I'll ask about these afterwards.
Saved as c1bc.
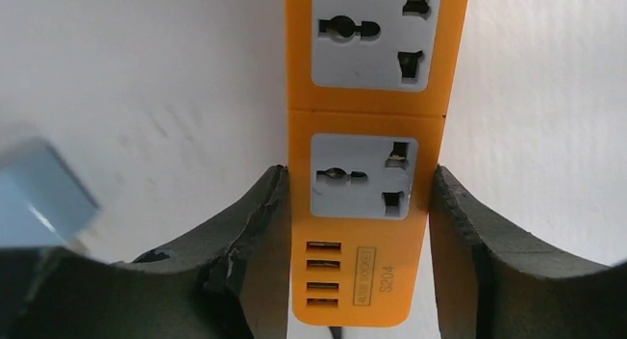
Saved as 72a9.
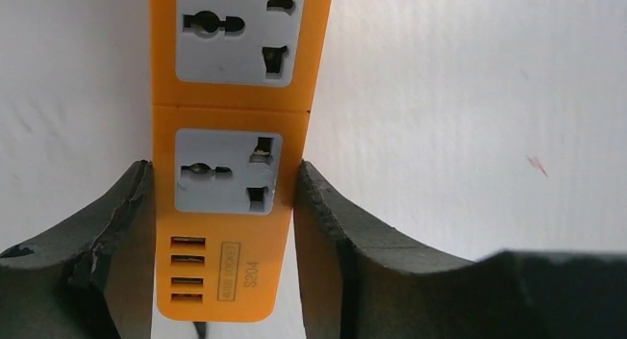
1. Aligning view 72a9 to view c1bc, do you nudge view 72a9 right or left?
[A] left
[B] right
[B]
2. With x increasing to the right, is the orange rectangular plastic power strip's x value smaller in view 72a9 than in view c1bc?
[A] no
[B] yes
[B]
